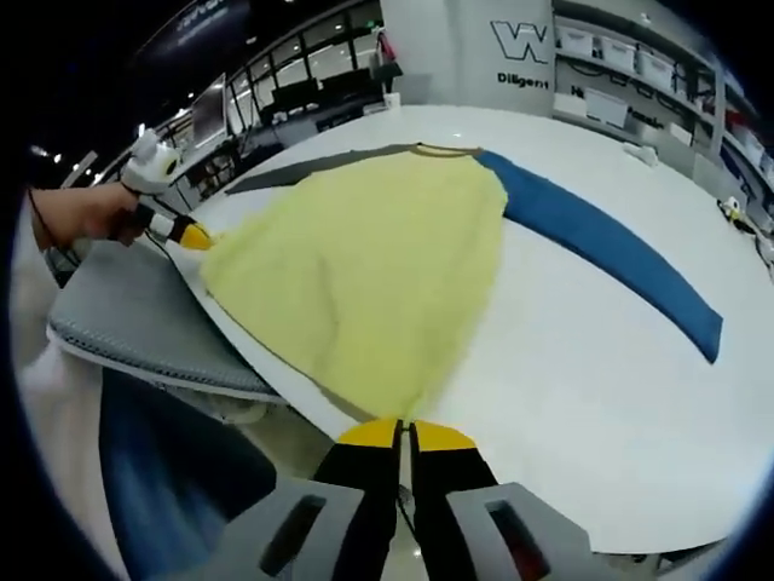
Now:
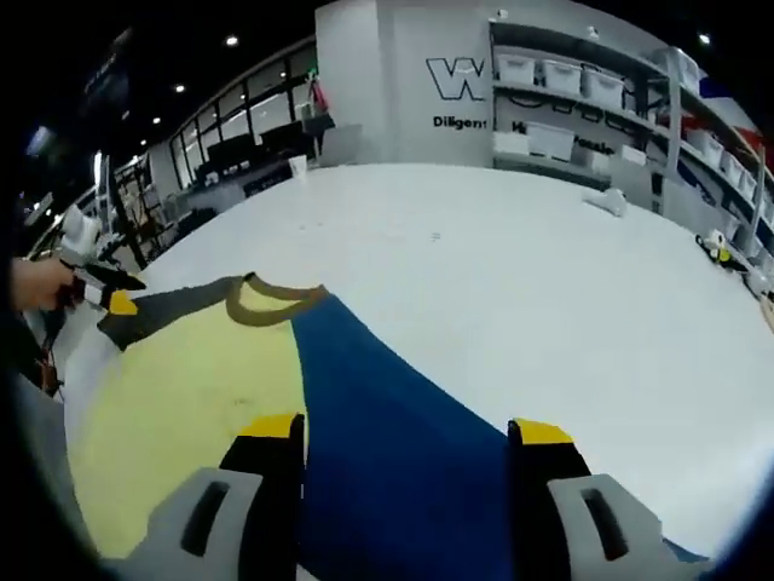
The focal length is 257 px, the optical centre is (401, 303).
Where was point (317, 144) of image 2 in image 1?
[385, 89]
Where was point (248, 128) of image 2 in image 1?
[307, 75]
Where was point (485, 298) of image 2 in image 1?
[563, 168]
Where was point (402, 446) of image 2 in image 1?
[543, 192]
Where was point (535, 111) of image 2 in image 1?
[593, 80]
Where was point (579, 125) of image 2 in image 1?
[634, 98]
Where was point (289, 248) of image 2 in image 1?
[434, 139]
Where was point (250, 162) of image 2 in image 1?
[317, 104]
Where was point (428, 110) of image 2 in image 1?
[493, 67]
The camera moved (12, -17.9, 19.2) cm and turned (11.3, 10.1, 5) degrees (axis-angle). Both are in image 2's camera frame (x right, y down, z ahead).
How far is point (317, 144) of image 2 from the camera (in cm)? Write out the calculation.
In image 1: (385, 89)
Lens distortion: too large to triangulate
Depth ≈ 211.3 cm
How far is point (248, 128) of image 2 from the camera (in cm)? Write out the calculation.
In image 1: (307, 75)
Lens distortion: too large to triangulate
Depth ≈ 303.1 cm
